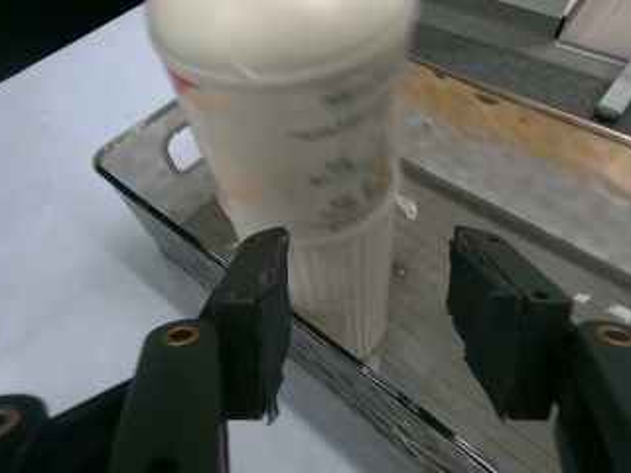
What distance is there between the surface at (x=97, y=209) and the surface at (x=125, y=64) (metres)? Roughly is fine.
Answer:
The surface at (x=97, y=209) and the surface at (x=125, y=64) sit about 0.17 metres from each other.
need distance the surface at (x=391, y=432) to the surface at (x=247, y=444)
[metres] Roughly is fine.
Answer:
distance from the surface at (x=391, y=432) to the surface at (x=247, y=444) is roughly 0.07 metres
Find the distance between the surface at (x=125, y=64) and the camera. [metres] Roughly is fine.
Answer:
Measured from the camera, the surface at (x=125, y=64) is 0.39 metres away.
Depth to the surface at (x=458, y=363), please. [metres] Roughly is fine.
Answer:
In camera coordinates, the surface at (x=458, y=363) has a depth of 0.21 metres.
distance camera the surface at (x=397, y=365)
[metres] Roughly is fine.
Answer:
The distance from the camera to the surface at (x=397, y=365) is 0.21 metres.
